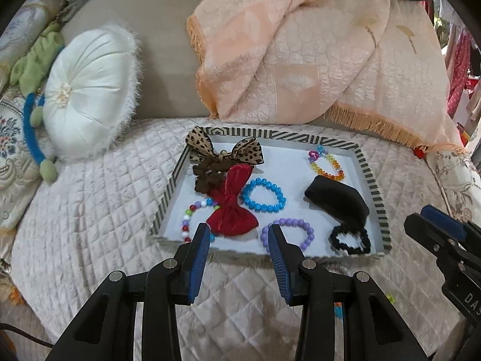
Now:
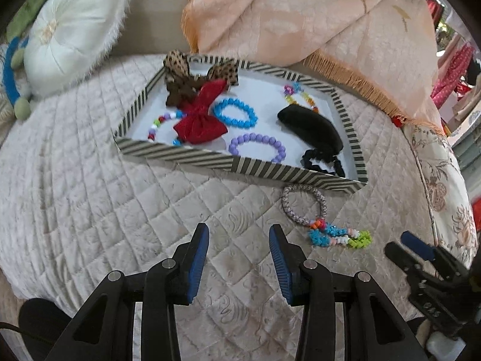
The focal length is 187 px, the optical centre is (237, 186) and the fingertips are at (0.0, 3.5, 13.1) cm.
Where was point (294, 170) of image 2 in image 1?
[322, 258]
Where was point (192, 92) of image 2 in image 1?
[219, 177]
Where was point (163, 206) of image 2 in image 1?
[204, 296]
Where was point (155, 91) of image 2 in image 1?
[182, 173]
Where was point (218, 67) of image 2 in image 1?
[241, 148]
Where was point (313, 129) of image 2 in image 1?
[339, 203]
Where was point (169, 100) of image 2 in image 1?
[198, 187]
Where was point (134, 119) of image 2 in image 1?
[166, 209]
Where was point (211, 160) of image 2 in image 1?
[246, 255]
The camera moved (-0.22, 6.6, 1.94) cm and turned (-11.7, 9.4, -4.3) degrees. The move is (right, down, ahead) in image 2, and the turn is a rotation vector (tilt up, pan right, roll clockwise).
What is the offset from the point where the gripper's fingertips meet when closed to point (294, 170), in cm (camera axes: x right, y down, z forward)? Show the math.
Match in image 1: (322, 258)
Lens distortion: too large to triangulate
Estimated depth ≈ 19.9 cm
Right of the camera ≈ 6.3 cm
Down from the camera ≈ -1.7 cm
From the fingertips = (right, down, depth) − fingertips = (6.3, -1.7, 19.9) − (0.0, 3.5, 13.1) = (6.3, -5.2, 6.8) cm
Between the fingers? no
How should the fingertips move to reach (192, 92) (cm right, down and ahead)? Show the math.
Match in image 1: (219, 177)
Lens distortion: too large to triangulate
Estimated depth ≈ 24.5 cm
Right of the camera ≈ -6.7 cm
Down from the camera ≈ -13.8 cm
From the fingertips = (right, down, depth) − fingertips = (-6.7, -13.8, 24.5) − (0.0, 3.5, 13.1) = (-6.7, -17.3, 11.4) cm
Between the fingers? no
